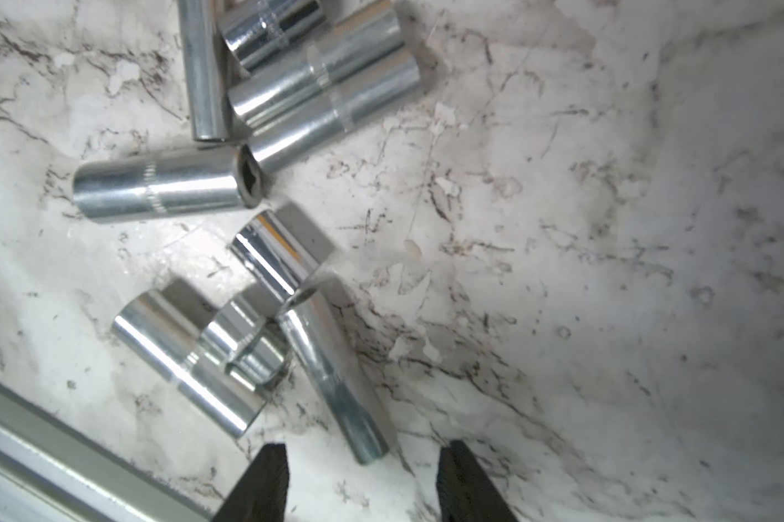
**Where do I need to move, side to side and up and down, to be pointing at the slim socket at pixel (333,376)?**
1.0 cm to the left and 1.2 cm up

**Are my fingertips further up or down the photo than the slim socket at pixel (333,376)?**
down

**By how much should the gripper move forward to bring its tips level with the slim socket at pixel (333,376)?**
1.8 cm

